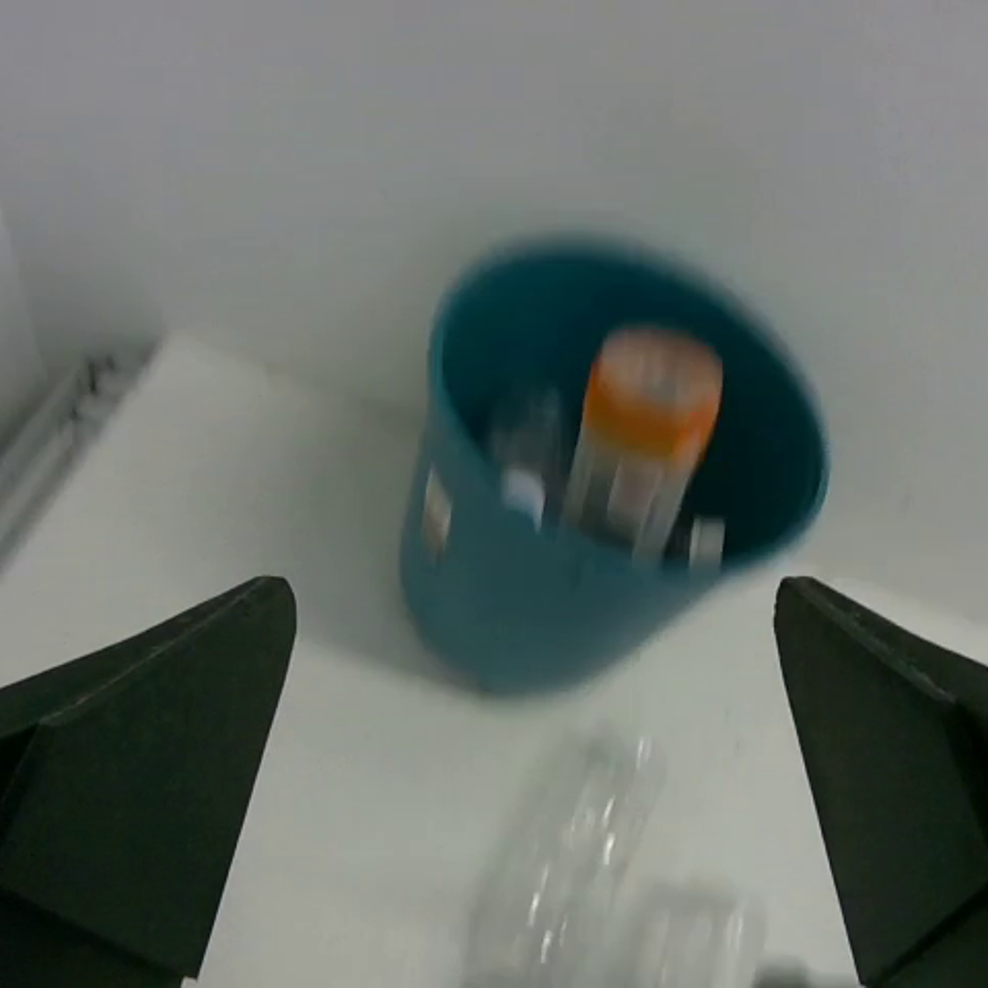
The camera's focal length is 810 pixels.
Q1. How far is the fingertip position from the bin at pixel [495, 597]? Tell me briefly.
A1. roughly 33.2 cm

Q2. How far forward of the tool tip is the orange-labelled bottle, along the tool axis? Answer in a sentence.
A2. The orange-labelled bottle is 20.9 cm ahead.

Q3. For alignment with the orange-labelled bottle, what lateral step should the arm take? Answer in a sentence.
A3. I'd say 4.7 cm right.

